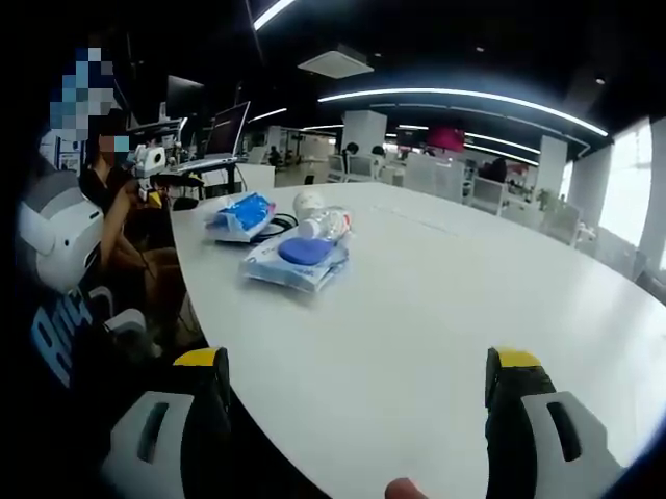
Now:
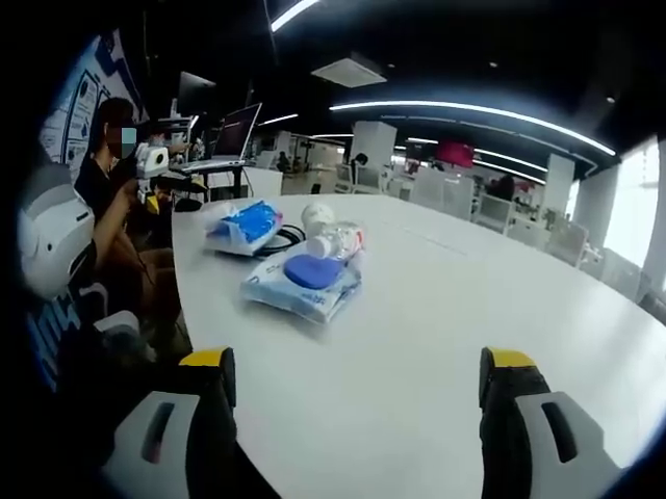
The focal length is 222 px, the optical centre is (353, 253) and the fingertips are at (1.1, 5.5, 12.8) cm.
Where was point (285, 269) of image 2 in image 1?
[279, 251]
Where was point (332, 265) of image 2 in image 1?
[322, 245]
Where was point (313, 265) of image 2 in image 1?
[305, 246]
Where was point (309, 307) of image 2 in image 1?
[300, 278]
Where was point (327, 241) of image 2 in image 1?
[316, 223]
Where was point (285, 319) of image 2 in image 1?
[280, 292]
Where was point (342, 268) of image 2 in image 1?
[332, 248]
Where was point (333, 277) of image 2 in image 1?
[323, 255]
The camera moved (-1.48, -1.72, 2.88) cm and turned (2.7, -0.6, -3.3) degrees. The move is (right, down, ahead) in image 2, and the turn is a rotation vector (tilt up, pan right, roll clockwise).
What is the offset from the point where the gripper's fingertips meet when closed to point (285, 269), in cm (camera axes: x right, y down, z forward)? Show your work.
In image 1: (279, 251)
Lens distortion: too large to triangulate
Estimated depth ≈ 27.7 cm
Right of the camera ≈ -8.9 cm
Down from the camera ≈ 2.1 cm
Offset = (right, down, depth) - fingertips = (-8.9, 2.1, 27.7) - (1.1, 5.5, 12.8) = (-10.0, -3.4, 14.9) cm
If I closed now, would that point be between the fingertips? no
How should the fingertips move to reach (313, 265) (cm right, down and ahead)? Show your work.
In image 1: (305, 246)
Lens distortion: too large to triangulate
Estimated depth ≈ 31.0 cm
Right of the camera = (x - centre x) × depth / focal length = (313 - 353) × 31.0 / 222 = -5.6 cm
Down from the camera = (y - centre y) × depth / focal length = (265 - 253) × 31.0 / 222 = 1.7 cm
Offset = (right, down, depth) - fingertips = (-5.6, 1.7, 31.0) - (1.1, 5.5, 12.8) = (-6.7, -3.8, 18.2) cm
If I closed now, would that point be between the fingertips? no
